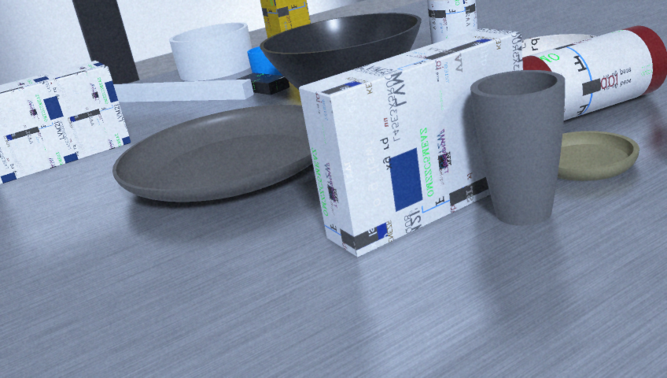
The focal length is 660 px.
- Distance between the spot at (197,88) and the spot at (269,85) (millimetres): 84 millimetres
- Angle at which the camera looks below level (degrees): 24°
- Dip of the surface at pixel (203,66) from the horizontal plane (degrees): 87°
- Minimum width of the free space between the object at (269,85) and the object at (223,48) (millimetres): 72 millimetres
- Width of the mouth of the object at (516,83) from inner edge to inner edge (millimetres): 40 millimetres
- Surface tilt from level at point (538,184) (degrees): 82°
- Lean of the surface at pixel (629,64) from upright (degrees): 20°
